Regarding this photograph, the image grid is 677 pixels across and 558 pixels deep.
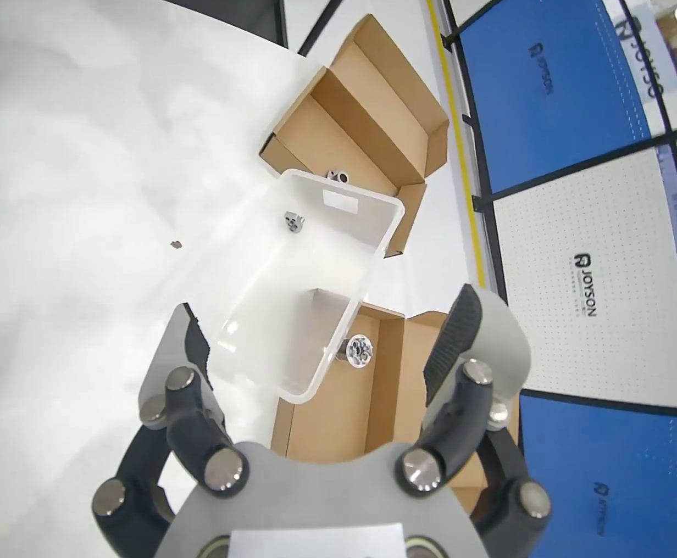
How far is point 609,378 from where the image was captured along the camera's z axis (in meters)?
1.343

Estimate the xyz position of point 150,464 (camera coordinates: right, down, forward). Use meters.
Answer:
(-0.052, 0.052, 0.070)

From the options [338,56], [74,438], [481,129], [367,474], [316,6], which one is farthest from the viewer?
[481,129]

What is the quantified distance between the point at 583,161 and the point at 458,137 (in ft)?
2.672

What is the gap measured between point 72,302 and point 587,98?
2249 millimetres

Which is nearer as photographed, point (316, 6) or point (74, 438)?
point (74, 438)

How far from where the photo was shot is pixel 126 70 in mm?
346

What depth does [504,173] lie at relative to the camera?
172.8 cm

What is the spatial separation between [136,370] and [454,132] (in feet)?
7.347

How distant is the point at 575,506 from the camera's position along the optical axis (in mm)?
1424

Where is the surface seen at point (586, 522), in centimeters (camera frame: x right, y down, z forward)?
(144.8, 142.9, 137.4)

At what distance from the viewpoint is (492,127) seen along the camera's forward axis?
1.759 metres

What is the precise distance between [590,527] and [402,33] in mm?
3328

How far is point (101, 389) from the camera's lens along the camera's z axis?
0.311 m

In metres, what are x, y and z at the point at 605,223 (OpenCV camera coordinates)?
(1.458, -0.297, 1.342)

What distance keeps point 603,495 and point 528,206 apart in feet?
5.652

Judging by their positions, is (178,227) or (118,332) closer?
(118,332)

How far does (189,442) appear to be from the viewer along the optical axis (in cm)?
6.4

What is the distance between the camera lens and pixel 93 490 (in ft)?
0.956

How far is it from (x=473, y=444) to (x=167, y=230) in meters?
0.425

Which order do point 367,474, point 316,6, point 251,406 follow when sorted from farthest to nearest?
point 316,6 → point 251,406 → point 367,474

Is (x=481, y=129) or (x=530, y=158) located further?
(x=481, y=129)

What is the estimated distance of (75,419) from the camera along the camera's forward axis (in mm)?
292
